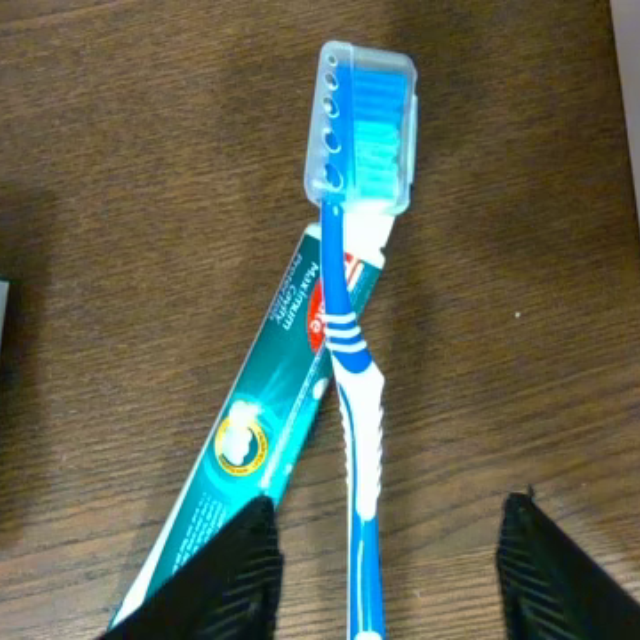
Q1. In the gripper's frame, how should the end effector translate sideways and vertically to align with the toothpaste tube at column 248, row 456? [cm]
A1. You'd move 3.5 cm left and 2.1 cm down.

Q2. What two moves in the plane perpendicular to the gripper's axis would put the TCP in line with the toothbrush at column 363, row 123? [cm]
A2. You'd move 0.6 cm left and 5.5 cm up.

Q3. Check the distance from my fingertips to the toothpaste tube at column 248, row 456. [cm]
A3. It's 5.9 cm.

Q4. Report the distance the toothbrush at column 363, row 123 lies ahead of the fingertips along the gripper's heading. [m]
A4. Something like 0.062 m.

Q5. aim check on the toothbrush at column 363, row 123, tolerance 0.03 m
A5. no

